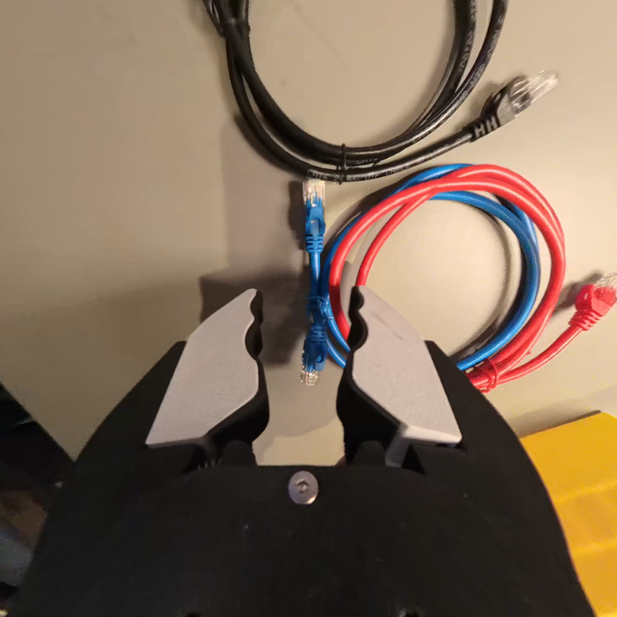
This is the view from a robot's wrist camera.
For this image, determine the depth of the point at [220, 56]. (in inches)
Approx. 5.1 inches.
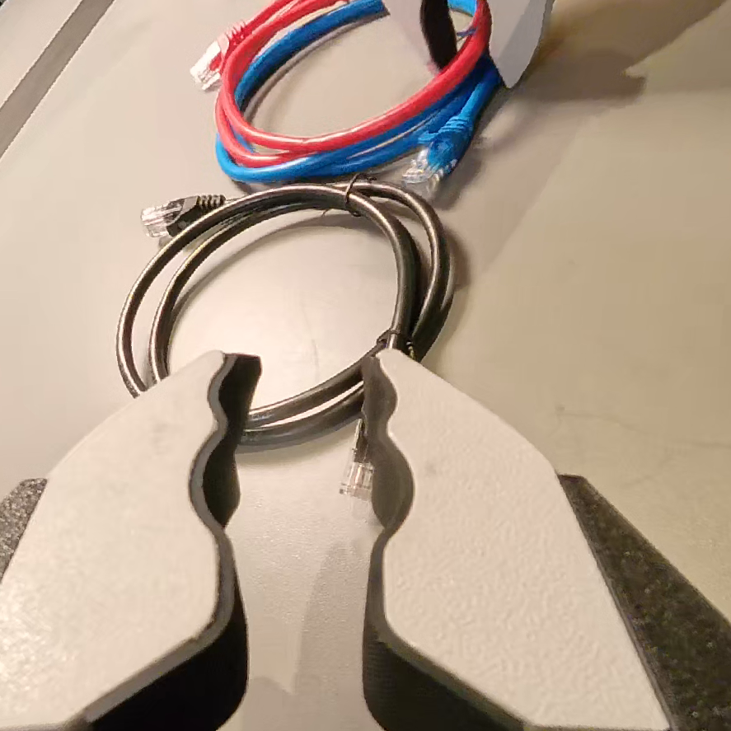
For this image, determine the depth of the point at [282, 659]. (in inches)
Approx. 6.6 inches.
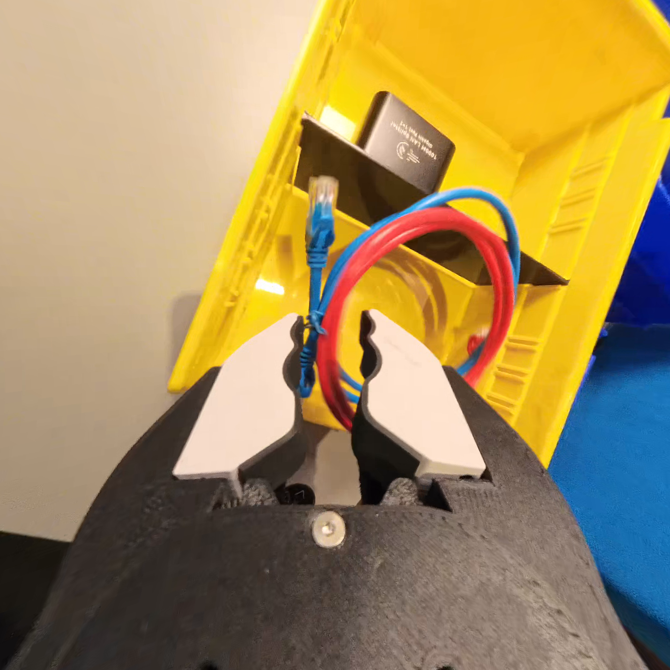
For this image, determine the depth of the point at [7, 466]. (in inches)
Approx. 7.1 inches.
